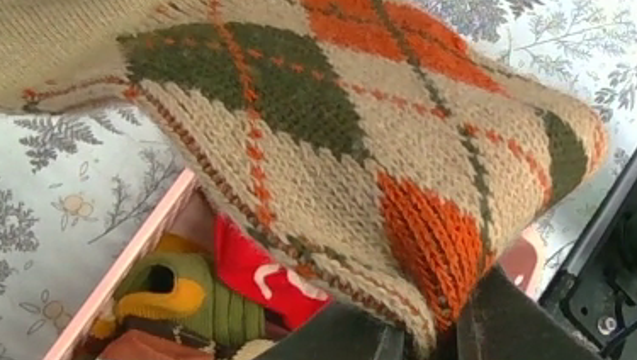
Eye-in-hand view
Of the argyle sock at (269, 43) and the spot at pixel (22, 281), which has the smaller depth?
The argyle sock at (269, 43)
Quick one: the spot at pixel (7, 325) nearer the lens than the spot at pixel (165, 29)? Yes or no?
No
Estimate the camera's range to the spot at pixel (381, 347).
0.082 metres
What distance separates the spot at pixel (313, 46) from the camera?
0.122 metres
How far is the argyle sock at (269, 43) to the spot at pixel (22, 281)?
0.357 metres
Say the depth of the spot at pixel (315, 126).
0.105 metres
